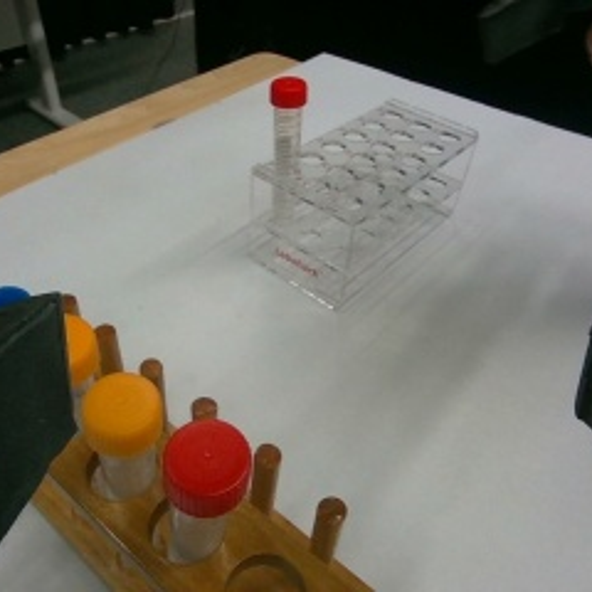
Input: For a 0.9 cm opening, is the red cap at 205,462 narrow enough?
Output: No
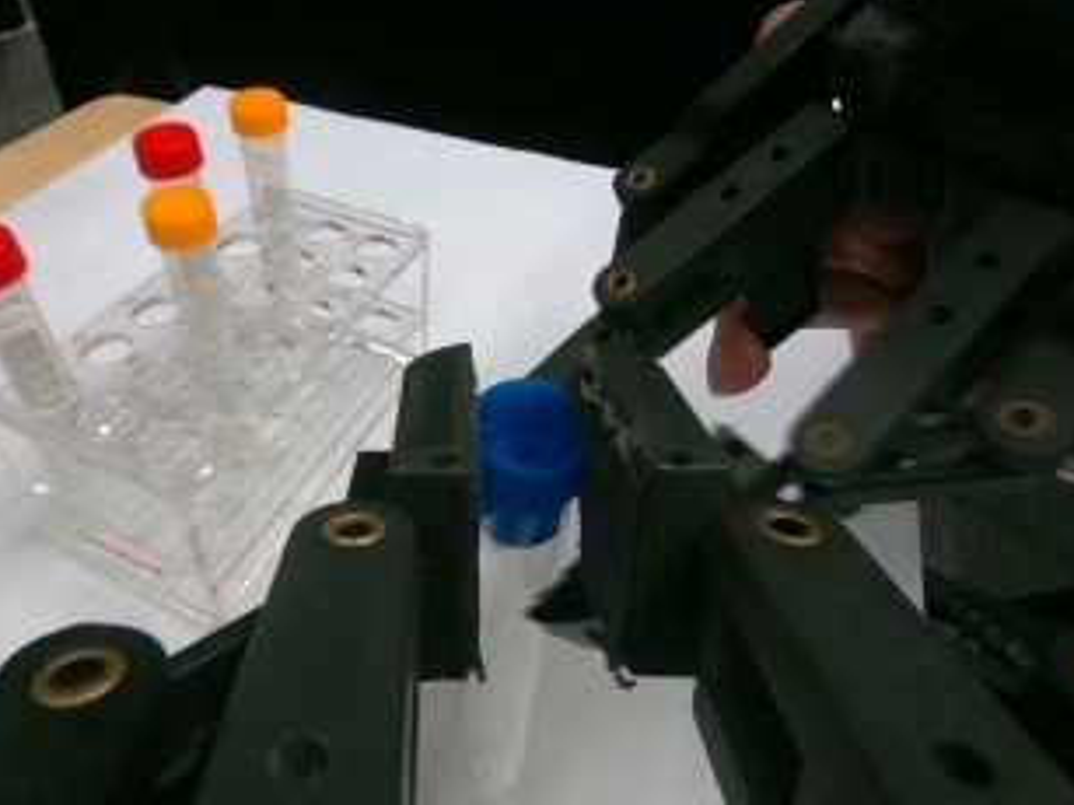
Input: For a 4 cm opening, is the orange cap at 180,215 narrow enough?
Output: Yes
